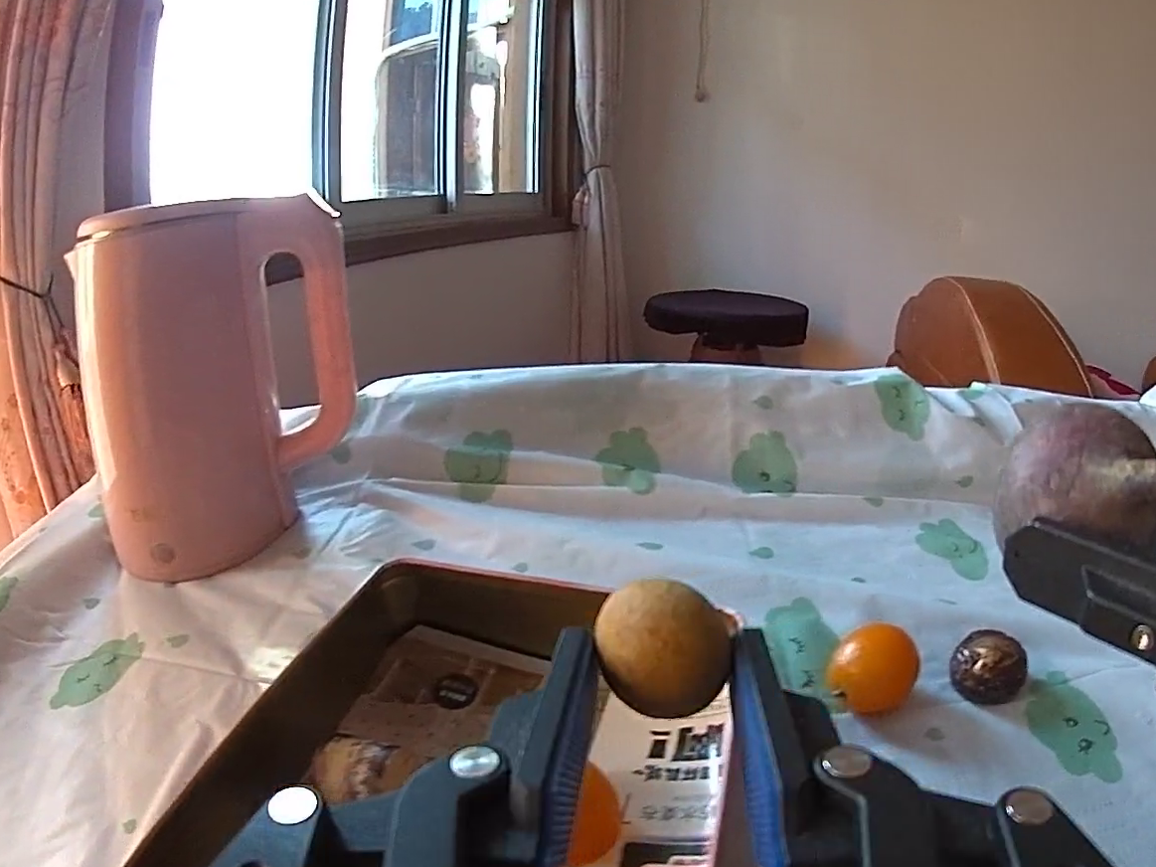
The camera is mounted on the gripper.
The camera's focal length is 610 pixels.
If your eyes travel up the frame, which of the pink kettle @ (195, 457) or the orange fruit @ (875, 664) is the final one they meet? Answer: The pink kettle.
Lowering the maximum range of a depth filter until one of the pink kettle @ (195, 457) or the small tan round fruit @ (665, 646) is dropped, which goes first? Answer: The pink kettle.
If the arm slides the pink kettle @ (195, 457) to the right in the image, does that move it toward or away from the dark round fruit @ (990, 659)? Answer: Toward.
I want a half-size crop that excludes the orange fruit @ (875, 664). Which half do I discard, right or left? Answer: Right.
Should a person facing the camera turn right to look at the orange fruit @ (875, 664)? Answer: No.
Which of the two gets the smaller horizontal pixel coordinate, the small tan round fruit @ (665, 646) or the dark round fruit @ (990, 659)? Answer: The small tan round fruit.
